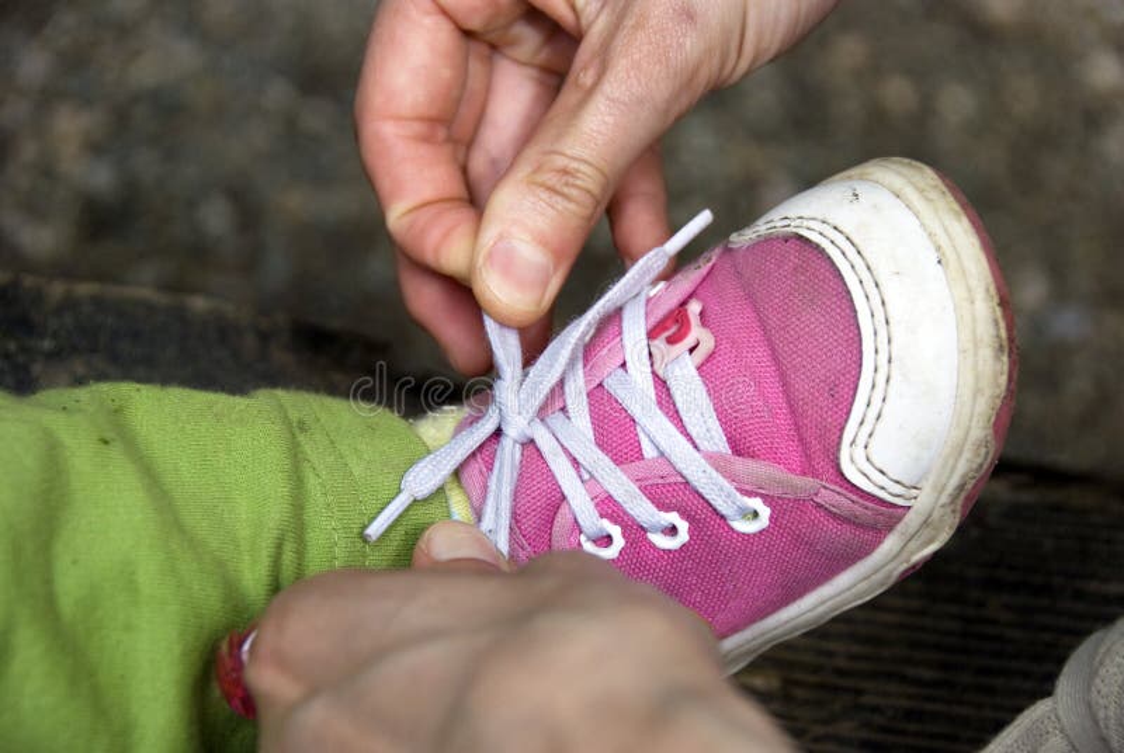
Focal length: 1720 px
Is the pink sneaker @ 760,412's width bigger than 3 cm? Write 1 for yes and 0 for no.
1
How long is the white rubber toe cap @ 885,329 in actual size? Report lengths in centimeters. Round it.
6 cm.
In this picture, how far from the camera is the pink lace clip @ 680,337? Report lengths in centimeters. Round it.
31 cm.
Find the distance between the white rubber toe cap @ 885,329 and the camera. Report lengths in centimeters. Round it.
29 cm.
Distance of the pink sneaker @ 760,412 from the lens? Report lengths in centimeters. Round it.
30 cm.
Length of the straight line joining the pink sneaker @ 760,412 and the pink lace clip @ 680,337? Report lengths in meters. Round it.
0.02 m.
